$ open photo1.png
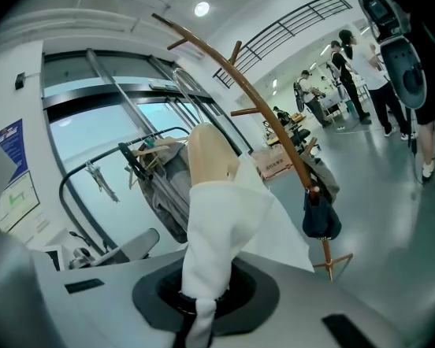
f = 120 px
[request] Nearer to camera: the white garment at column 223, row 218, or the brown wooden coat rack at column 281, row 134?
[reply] the white garment
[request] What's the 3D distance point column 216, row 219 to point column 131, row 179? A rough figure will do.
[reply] about 84 cm
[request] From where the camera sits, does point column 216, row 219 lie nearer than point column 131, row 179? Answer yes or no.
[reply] yes
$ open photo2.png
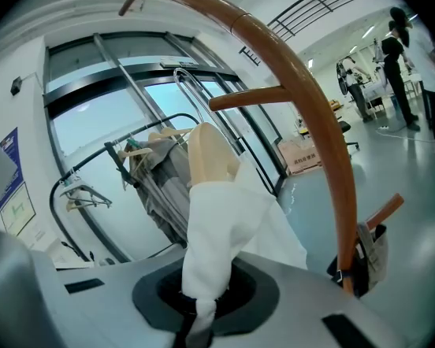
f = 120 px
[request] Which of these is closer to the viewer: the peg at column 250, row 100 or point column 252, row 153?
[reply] the peg at column 250, row 100
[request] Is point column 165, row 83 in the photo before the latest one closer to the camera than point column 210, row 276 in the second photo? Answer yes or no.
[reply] no
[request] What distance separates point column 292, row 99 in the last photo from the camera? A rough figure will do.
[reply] about 9 cm
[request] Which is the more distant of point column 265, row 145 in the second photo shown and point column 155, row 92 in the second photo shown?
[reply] point column 265, row 145 in the second photo shown
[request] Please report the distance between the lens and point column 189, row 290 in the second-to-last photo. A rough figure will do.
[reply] about 5 cm
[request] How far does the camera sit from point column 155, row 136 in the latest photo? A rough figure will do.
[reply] about 61 cm
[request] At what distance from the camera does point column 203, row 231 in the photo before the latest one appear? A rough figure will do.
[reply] about 7 cm
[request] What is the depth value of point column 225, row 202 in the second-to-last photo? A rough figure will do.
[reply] about 8 cm
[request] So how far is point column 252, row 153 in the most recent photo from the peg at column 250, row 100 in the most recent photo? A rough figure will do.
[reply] about 169 cm
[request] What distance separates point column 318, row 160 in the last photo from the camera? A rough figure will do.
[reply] about 177 cm
